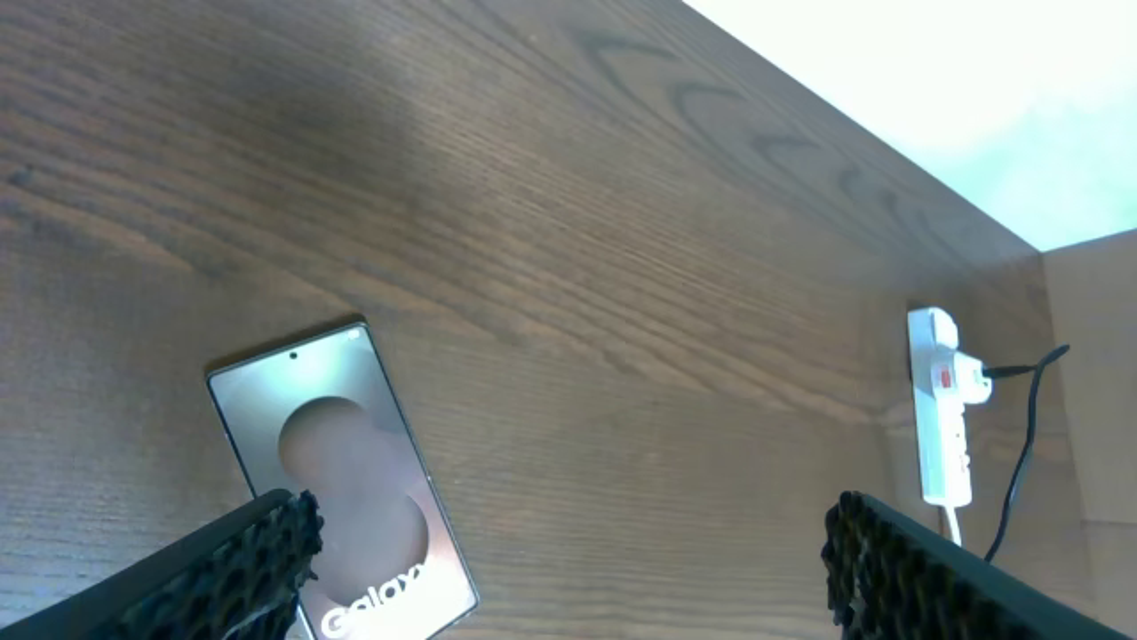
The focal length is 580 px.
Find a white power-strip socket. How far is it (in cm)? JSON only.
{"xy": [949, 381], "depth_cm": 57.1}
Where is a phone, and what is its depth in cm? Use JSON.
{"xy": [317, 429], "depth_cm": 27.7}
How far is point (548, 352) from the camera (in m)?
0.369
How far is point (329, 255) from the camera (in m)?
0.304
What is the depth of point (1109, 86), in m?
0.585
